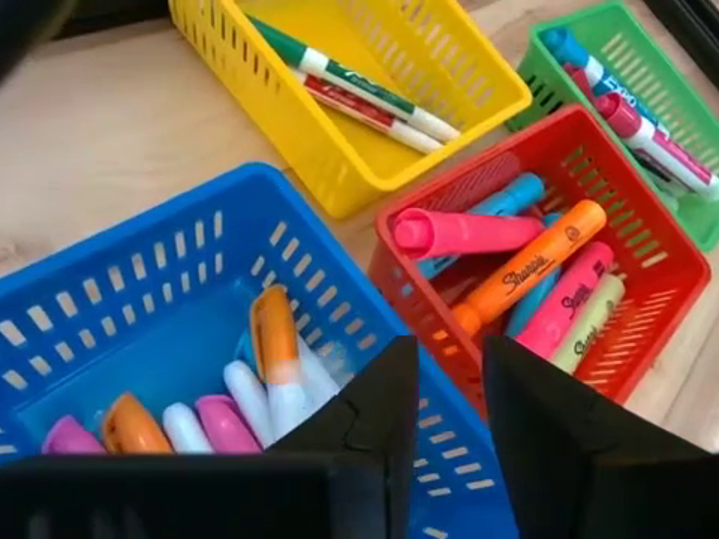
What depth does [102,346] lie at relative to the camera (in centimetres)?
17.2

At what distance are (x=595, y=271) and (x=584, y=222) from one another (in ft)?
0.087

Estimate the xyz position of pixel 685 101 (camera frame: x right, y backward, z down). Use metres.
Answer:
(0.214, -0.297, -0.111)

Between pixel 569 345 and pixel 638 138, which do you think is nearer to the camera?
pixel 569 345

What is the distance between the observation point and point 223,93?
238 millimetres

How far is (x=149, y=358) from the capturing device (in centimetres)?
18.0

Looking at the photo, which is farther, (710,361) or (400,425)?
(710,361)

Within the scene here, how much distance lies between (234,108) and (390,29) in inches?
3.85

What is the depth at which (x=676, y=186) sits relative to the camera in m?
0.279

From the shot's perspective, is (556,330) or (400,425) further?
(556,330)

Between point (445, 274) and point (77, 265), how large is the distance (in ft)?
0.506

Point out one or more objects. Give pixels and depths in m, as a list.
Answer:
- red bin [658,291]: 0.237 m
- green bin [647,128]: 0.252 m
- yellow bin [408,57]: 0.264 m
- blue bin [108,360]: 0.175 m

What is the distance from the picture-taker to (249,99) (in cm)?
22.0

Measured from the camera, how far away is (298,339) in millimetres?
189

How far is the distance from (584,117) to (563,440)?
224 millimetres

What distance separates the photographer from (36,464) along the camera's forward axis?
0.124 feet

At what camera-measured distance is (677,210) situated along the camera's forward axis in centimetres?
28.3

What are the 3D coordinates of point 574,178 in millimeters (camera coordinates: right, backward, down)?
(119, -258, -50)
